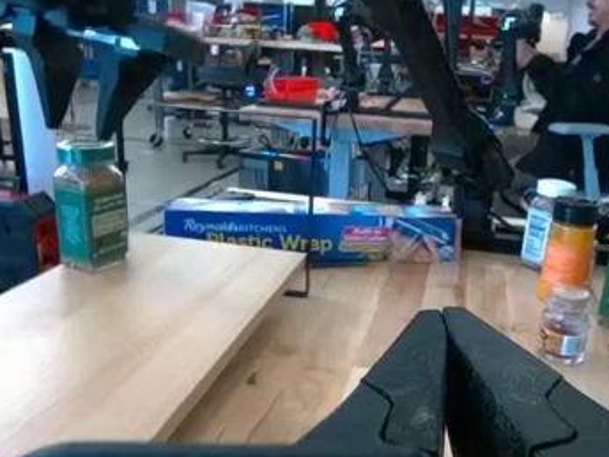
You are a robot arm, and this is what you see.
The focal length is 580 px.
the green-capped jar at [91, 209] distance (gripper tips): 44.6 cm
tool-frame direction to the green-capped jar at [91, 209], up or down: down
